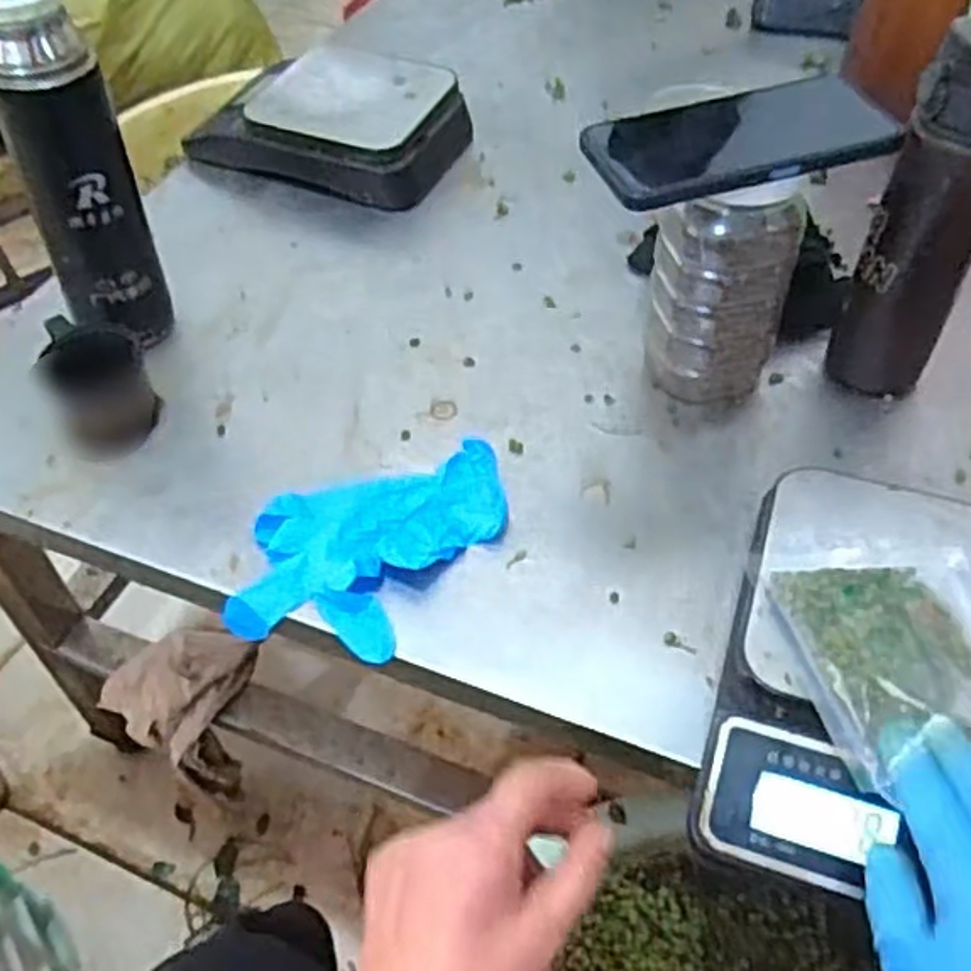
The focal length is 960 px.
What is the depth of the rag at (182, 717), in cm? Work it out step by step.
Opposite edges: (210, 615), (210, 796)
True size across the view ≈ 15.1 cm
Size in the image = 796 - 615 = 181 px
Depth = focal length · true size / size in the image = 960 · 15.1 / 181 = 80.1 cm
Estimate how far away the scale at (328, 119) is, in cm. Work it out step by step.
Opposite edges: (183, 148), (472, 124)
True size across the view ≈ 25.3 cm
Size in the image = √((472 - 183)² + (148 - 124)²) = 290 px
Depth = focal length · true size / size in the image = 960 · 25.3 / 290 = 83.8 cm
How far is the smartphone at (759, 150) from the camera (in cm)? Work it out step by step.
Opposite edges: (597, 173), (886, 113)
True size across the view ≈ 16.4 cm
Size in the image = √((886 - 597)² + (173 - 113)²) = 295 px
Depth = focal length · true size / size in the image = 960 · 16.4 / 295 = 53.4 cm
